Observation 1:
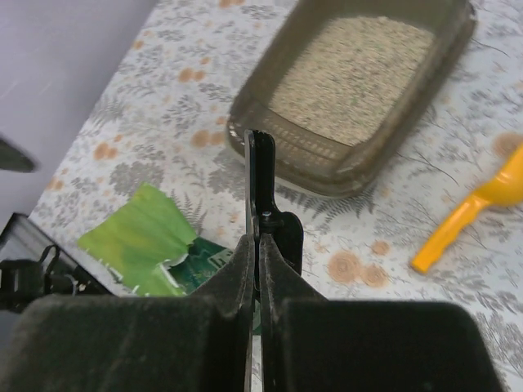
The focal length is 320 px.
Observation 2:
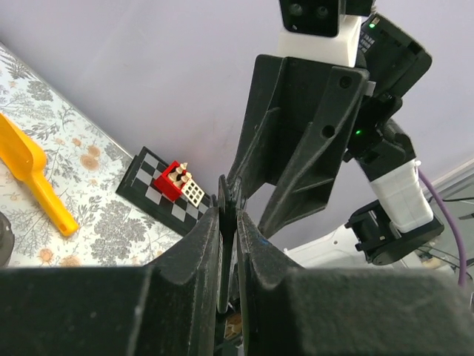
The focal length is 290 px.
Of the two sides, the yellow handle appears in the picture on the left.
